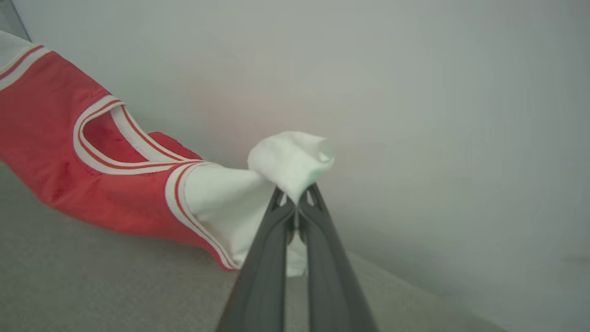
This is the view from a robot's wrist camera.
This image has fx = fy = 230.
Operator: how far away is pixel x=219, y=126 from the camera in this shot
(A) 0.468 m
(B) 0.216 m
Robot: A
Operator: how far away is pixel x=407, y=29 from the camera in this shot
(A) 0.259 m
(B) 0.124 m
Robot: A
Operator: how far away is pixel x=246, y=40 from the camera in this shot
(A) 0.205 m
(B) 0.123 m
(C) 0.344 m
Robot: C
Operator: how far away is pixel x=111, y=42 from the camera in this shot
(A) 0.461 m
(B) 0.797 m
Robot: A
